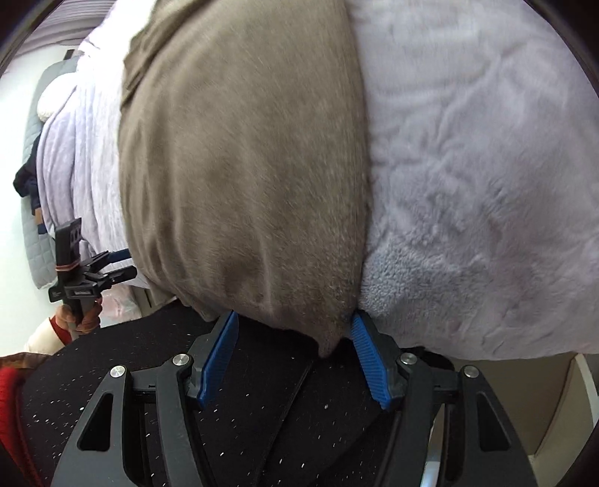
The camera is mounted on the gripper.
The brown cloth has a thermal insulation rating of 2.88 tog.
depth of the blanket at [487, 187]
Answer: 5.5 centimeters.
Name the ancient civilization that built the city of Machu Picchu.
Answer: the Inca
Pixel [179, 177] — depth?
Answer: 14.7 centimeters.
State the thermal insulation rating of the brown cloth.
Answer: 2.88 tog
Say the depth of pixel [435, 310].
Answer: 9.2 centimeters.
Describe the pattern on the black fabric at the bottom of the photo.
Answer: small white specks
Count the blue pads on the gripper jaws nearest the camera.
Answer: two
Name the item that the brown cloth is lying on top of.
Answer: a pale grey fluffy blanket
